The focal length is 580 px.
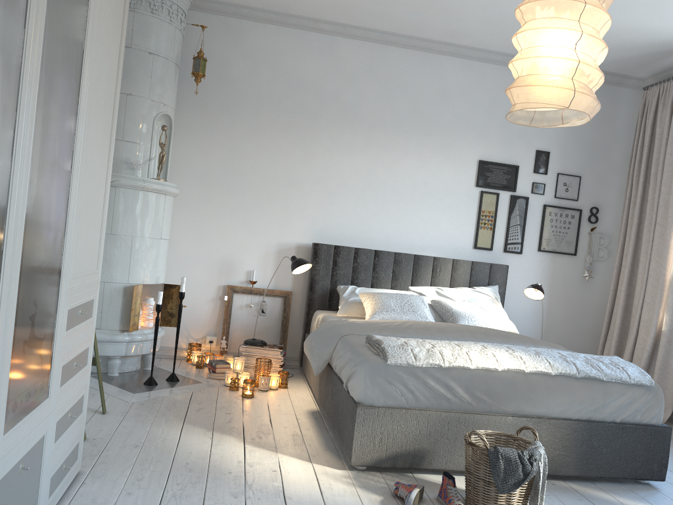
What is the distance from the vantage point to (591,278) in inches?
207

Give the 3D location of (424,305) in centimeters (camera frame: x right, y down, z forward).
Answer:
(63, 30, 420)

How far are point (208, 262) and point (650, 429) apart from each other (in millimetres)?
3255

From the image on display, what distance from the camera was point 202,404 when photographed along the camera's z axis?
350cm

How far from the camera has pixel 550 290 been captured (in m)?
5.19

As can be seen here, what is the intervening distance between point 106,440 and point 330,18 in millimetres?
3494

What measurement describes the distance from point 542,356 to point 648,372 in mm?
2075

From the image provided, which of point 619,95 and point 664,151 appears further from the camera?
point 619,95

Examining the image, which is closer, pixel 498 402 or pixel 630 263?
pixel 498 402

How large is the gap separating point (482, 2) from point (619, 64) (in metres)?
1.61

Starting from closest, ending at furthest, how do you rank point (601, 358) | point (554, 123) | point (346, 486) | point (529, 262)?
1. point (554, 123)
2. point (346, 486)
3. point (601, 358)
4. point (529, 262)

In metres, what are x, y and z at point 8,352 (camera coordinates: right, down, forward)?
(-0.81, 0.22, 1.45)

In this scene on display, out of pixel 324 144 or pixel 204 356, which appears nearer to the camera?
pixel 204 356

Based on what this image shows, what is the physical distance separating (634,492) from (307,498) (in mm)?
1658

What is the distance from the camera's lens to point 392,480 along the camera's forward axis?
2653 mm

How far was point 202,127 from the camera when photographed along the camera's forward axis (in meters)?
4.63

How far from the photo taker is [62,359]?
76.3 inches

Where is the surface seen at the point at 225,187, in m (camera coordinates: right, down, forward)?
(-0.89, -0.61, 4.68)

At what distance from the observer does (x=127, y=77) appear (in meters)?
3.84

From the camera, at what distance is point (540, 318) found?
204 inches

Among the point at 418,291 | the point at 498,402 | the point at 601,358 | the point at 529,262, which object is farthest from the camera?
the point at 529,262

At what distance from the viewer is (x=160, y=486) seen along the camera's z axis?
2324 mm

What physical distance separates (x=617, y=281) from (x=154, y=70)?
13.2 ft
